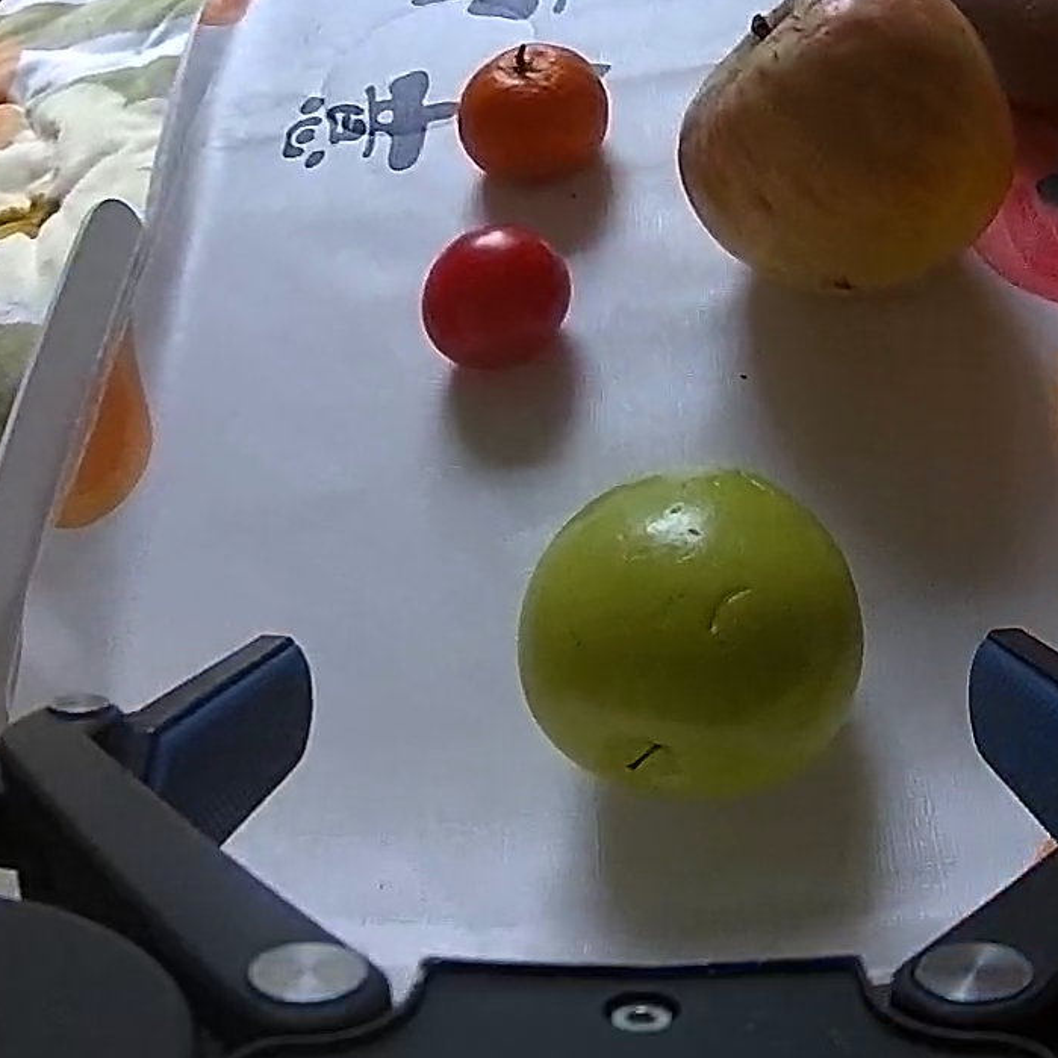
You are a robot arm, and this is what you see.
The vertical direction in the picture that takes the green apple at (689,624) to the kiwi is up.
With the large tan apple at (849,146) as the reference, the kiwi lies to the right in the picture.
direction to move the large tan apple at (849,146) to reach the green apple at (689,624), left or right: left
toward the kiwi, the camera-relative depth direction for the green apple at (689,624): farther
